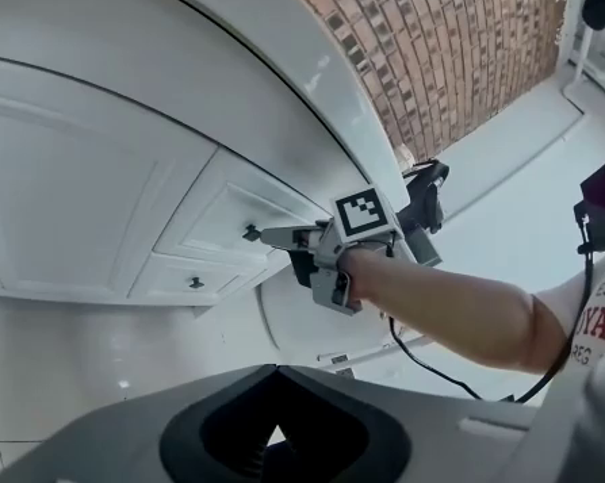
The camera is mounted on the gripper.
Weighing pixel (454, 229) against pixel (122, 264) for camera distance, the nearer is pixel (122, 264).
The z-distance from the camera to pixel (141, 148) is 17cm.
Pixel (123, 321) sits 46cm from the camera.
